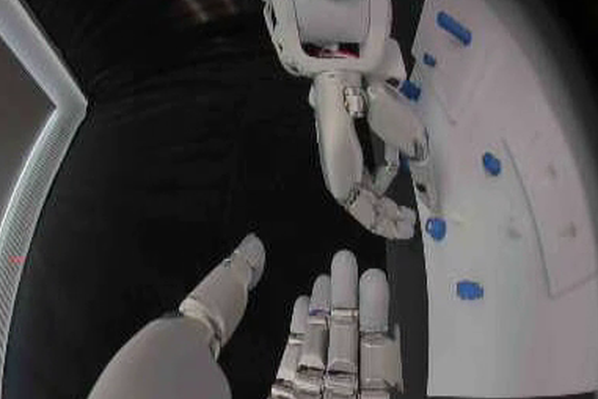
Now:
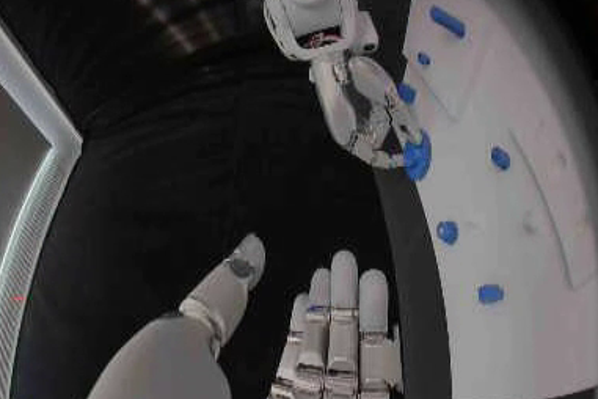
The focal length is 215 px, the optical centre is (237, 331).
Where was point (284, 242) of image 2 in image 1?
[283, 222]
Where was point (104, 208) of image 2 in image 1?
[106, 173]
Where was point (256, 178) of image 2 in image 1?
[260, 156]
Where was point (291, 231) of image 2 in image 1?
[290, 212]
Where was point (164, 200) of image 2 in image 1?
[166, 169]
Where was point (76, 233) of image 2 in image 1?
[77, 197]
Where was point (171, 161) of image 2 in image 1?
[177, 130]
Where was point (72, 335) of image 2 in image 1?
[70, 298]
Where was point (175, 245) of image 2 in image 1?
[175, 215]
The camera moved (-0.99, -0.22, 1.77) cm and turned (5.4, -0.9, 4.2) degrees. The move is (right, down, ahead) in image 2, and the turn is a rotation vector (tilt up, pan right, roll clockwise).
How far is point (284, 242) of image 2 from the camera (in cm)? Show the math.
In image 1: (283, 222)
Lens distortion: too large to triangulate
Depth ~ 57.5 cm
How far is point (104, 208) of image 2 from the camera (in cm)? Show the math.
In image 1: (106, 173)
Lens distortion: too large to triangulate
Depth ~ 96.0 cm
